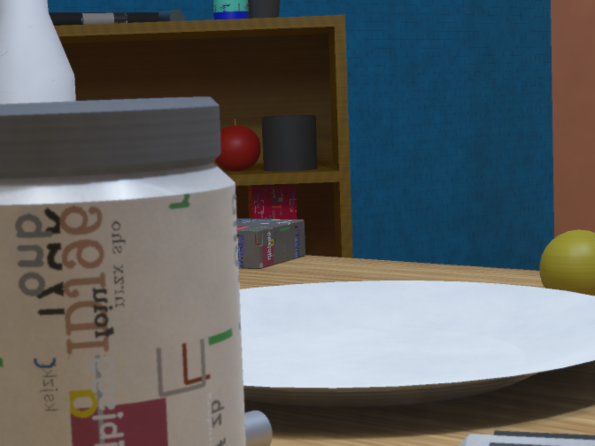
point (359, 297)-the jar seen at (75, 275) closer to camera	the jar seen at (75, 275)
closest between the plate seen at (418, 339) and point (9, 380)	point (9, 380)
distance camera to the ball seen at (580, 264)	70.5 centimeters
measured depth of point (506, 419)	49.7 centimeters
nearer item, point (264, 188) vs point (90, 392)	point (90, 392)
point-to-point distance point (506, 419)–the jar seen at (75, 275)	26.5 centimeters
